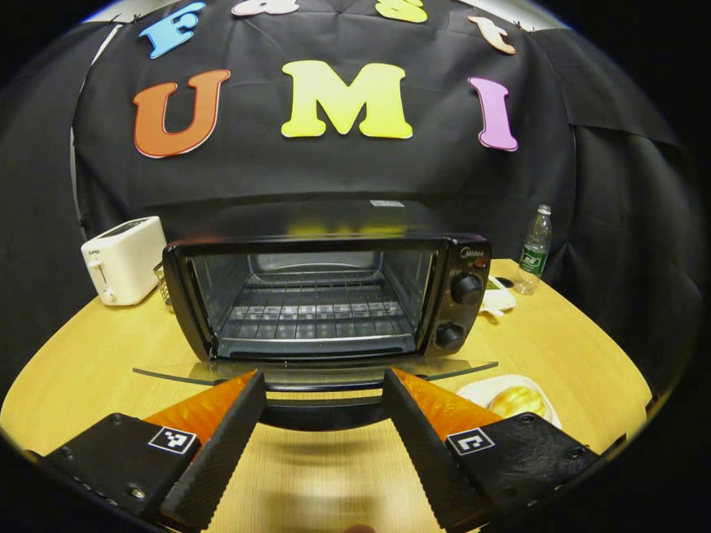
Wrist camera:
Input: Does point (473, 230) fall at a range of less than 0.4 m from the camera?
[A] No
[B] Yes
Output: [A] No
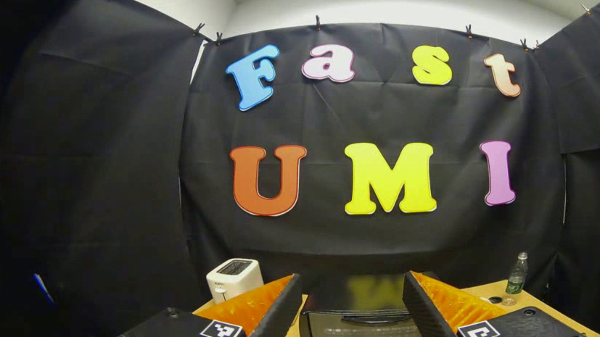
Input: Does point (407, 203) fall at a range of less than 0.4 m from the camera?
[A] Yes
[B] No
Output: [B] No
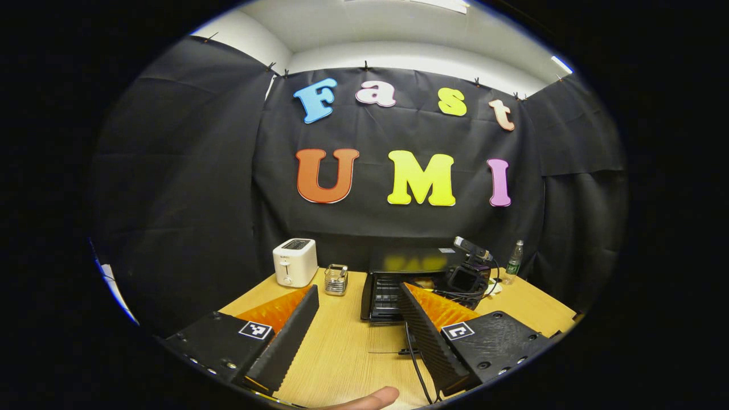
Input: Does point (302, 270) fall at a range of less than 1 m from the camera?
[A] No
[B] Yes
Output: [B] Yes
